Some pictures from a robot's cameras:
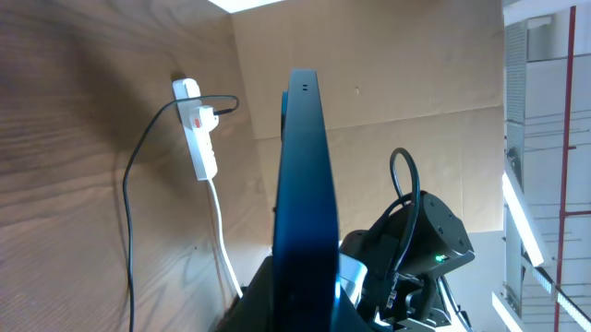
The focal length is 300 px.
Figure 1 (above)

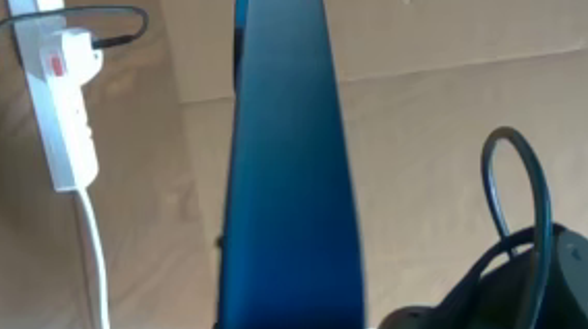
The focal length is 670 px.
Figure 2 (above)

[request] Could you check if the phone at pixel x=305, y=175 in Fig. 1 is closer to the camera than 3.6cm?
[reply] No.
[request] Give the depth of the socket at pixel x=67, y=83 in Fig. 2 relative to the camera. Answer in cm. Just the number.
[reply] 61.8
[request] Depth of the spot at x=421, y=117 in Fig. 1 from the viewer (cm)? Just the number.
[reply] 91.1
